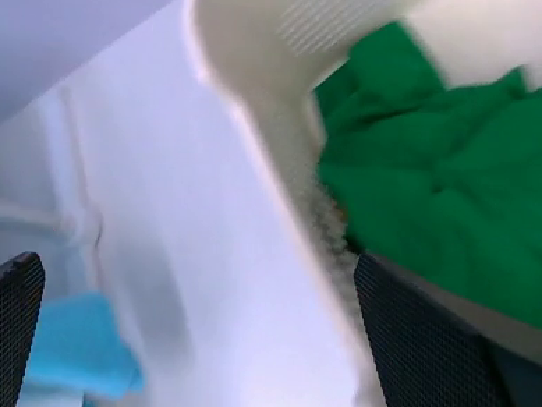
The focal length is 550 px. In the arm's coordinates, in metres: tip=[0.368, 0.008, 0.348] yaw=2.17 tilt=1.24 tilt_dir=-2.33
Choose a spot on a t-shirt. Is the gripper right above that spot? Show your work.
T-shirt: pixel (491, 201)
Where the gripper would land: (423, 327)
Error right in the image ≈ 0.066 m
Error up in the image ≈ 0.059 m
Image right, in the arm's axes = (cos(yaw), sin(yaw)) = (cos(2.17), sin(2.17)) = (-0.564, 0.826)
Image up, in the arm's axes = (-sin(yaw), cos(yaw)) = (-0.826, -0.564)
Move = error right × image right + error up × image up = 0.066 × (-0.564, 0.826) + 0.059 × (-0.826, -0.564) = (-0.086, 0.021) m
Goal = tip + move = (0.368, 0.008) + (-0.086, 0.021) = (0.282, 0.029) m
Distance to move = √((-0.086)² + 0.021²) = 0.089 m
Lined up (within 0.02 m)? 0.089 ≥ 0.02, so no
